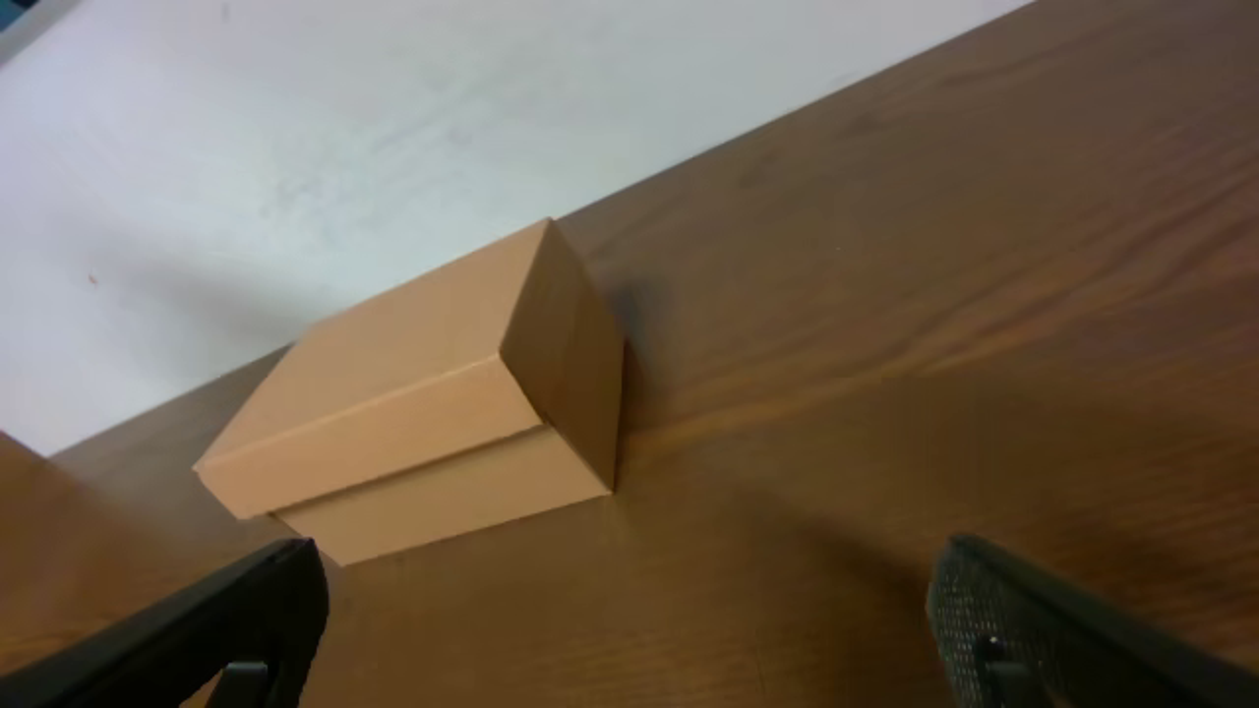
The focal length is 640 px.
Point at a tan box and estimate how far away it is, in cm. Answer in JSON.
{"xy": [421, 431], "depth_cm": 29.4}
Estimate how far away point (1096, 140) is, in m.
0.347
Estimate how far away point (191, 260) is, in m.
0.693
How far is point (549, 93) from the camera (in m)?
0.562
